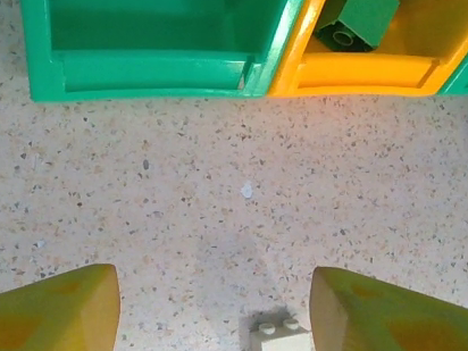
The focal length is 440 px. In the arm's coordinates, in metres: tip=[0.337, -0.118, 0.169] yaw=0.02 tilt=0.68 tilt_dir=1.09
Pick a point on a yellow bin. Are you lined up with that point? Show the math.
Yellow bin: pixel (412, 72)
Where the gripper would land if lowered vertically: (111, 222)
Gap right in the image ≈ 0.170 m
Gap up in the image ≈ 0.088 m
Image right, in the arm's axes = (cos(yaw), sin(yaw)) = (cos(0.02), sin(0.02)) = (1.000, 0.020)
Image up, in the arm's axes = (-sin(yaw), cos(yaw)) = (-0.020, 1.000)
Move = gap right × image right + gap up × image up = 0.170 × (1.000, 0.020) + 0.088 × (-0.020, 1.000) = (0.168, 0.091) m
New position = tip + move = (0.337, -0.118) + (0.168, 0.091) = (0.505, -0.027) m
Length of the move = √(0.168² + 0.091²) = 0.191 m
Lined up (within 0.02 m)? 0.191 ≥ 0.02, so no
